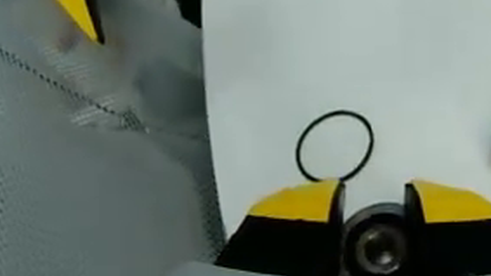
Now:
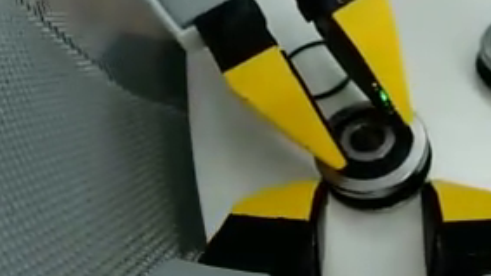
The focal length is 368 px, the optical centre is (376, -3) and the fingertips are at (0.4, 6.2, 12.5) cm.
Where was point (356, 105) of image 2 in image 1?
[369, 208]
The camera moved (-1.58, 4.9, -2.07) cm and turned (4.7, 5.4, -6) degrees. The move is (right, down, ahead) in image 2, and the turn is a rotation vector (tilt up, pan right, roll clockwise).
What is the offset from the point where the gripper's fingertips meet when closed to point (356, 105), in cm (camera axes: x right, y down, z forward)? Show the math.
Same point in image 1: (369, 208)
Lens distortion: too large to triangulate
Depth by eye ≈ 13.7 cm
Right of the camera = (x - centre x) × depth / focal length = (356 - 376) × 13.7 / 368 = -0.7 cm
Down from the camera = (y - centre y) × depth / focal length = (105 - (-3)) × 13.7 / 368 = 4.0 cm
From the fingertips = (right, down, depth) - fingertips = (-0.7, 4.0, 13.7) - (0.4, 6.2, 12.5) = (-1.1, -2.2, 1.2) cm
Between the fingers? no
